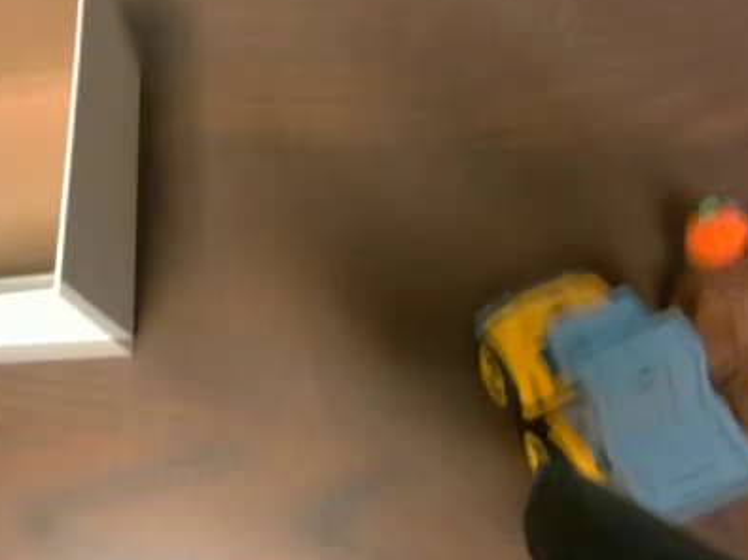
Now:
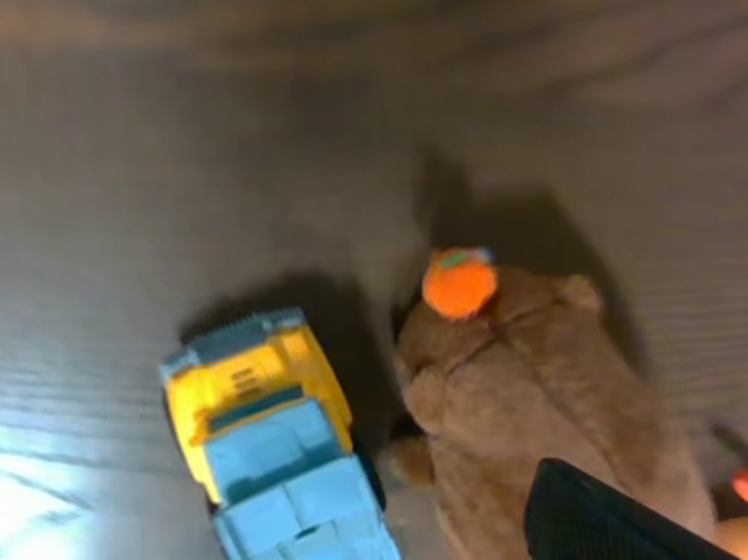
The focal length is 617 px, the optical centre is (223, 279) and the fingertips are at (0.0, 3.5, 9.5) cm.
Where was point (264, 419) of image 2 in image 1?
[590, 315]
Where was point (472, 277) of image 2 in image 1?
[729, 230]
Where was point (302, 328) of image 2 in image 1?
[592, 281]
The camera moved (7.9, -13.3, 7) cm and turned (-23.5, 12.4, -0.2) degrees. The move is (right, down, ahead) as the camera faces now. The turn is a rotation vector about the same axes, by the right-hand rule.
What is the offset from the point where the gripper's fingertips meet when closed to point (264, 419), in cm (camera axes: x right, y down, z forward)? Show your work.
Match in image 1: (590, 315)
Lens distortion: small
Corrected for the turn = (590, 315) rotated by (23.5, -12.4, 0.2) degrees = (442, 62)
Disparity in y = 62 - 419 = -357 px
Pixels from centre = 62 - 279 = -217 px
Depth = (focal length * move down - pixels from centre * move ahead) / disparity = (617 * (-13.3) - (-217) * 7) / (-357) = (-8206.1 - (-1519)) / (-357) = -6687.1 / (-357) = 18.7 cm
Right of the camera = (x - centre x) * depth / focal length = (264 - 223) * 18.7 / 617 = 1.2 cm
Down from the camera = (y - centre y) * depth / focal length = (419 - 279) * 18.7 / 617 = 4.2 cm
From the fingertips = (right, down, depth) - fingertips = (1.2, 4.2, 18.7) - (0.0, 3.5, 9.5) = (1.2, 0.7, 9.2) cm
Between the fingers? no
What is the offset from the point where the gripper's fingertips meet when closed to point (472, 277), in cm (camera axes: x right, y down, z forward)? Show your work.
Match in image 1: (729, 230)
Lens distortion: small
Corrected for the turn = (729, 230) rotated by (23.5, -12.4, 0.2) degrees = (579, -20)
Disparity in y = -20 - 277 = -297 px
Pixels from centre = -20 - 279 = -299 px
Depth = (focal length * move down - pixels from centre * move ahead) / disparity = (617 * (-13.3) - (-299) * 7) / (-297) = (-8206.1 - (-2093)) / (-297) = -6113.1 / (-297) = 20.6 cm
Right of the camera = (x - centre x) * depth / focal length = (472 - 223) * 20.6 / 617 = 8.3 cm
Down from the camera = (y - centre y) * depth / focal length = (277 - 279) * 20.6 / 617 = -0.1 cm
From the fingertips = (right, down, depth) - fingertips = (8.3, -0.1, 20.6) - (0.0, 3.5, 9.5) = (8.3, -3.6, 11.1) cm
Between the fingers? no
